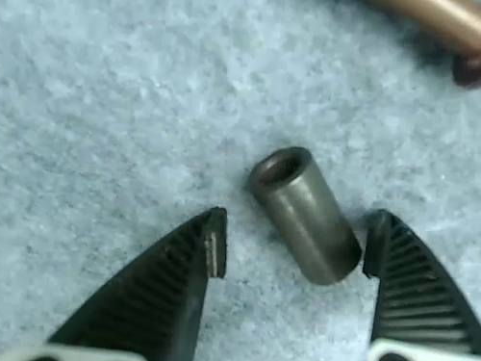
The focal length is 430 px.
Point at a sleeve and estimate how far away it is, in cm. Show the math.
Position in the image: (308, 215)
Endpoints: (269, 155), (345, 276)
Span in pixels = sqrt((345 - 269)**2 + (276 - 155)**2) = 143 px
Real span ~ 3.8 cm
Depth = focal length * real span / span in pixels = 430 * 3.8 / 143 = 11.4 cm
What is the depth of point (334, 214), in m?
0.111
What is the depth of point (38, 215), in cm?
12.7
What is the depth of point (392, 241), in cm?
10.6
